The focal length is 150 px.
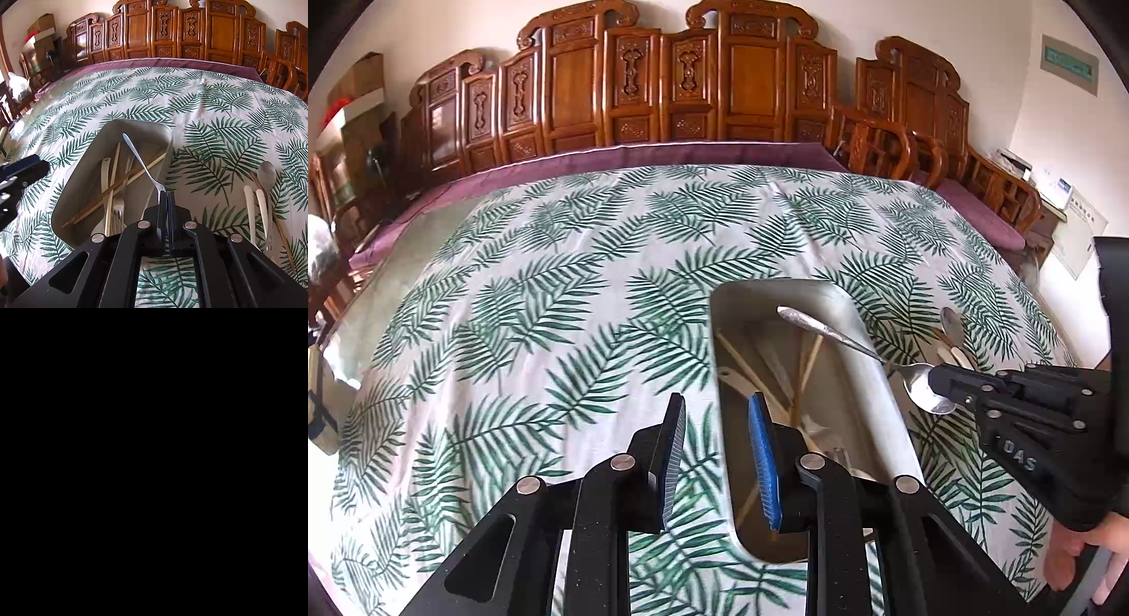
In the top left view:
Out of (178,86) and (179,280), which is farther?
(178,86)

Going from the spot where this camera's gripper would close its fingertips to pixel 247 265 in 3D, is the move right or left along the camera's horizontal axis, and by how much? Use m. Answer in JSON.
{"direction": "right", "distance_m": 0.028}

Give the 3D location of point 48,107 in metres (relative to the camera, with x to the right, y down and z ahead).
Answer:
(-0.473, -0.210, 0.496)

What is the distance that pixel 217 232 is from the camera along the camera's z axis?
0.536 feet

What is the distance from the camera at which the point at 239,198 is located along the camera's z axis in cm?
18.7

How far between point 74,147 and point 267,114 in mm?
504

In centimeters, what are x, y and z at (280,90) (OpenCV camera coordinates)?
(51.6, -27.7, 38.7)

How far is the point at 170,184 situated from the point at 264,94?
46.8cm

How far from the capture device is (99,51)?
1.16m

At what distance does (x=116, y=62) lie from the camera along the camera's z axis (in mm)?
1102

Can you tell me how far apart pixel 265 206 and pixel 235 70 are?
0.98m

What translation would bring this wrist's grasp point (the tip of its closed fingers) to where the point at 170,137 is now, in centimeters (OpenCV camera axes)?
(1.3, -6.6, 8.8)

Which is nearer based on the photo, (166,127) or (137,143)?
(166,127)

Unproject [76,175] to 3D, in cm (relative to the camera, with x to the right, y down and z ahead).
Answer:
(-11.6, 3.1, 19.5)

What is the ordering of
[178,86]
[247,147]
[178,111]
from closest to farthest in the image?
[247,147] < [178,111] < [178,86]

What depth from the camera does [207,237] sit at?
6.4 centimetres

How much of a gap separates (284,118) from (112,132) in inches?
18.07

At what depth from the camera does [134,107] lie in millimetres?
359

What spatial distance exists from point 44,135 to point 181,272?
47.4 cm

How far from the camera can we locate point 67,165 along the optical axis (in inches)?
10.64

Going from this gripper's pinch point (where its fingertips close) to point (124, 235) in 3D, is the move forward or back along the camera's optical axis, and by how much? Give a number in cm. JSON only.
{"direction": "back", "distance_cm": 5.9}

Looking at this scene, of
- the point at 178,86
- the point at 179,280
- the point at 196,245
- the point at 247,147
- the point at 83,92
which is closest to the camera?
the point at 196,245

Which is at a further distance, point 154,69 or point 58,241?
point 154,69

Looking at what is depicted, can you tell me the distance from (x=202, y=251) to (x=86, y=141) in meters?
0.32

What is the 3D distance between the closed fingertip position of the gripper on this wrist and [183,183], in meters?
0.10

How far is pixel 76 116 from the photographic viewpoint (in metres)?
0.38

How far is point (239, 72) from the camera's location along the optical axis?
749 mm
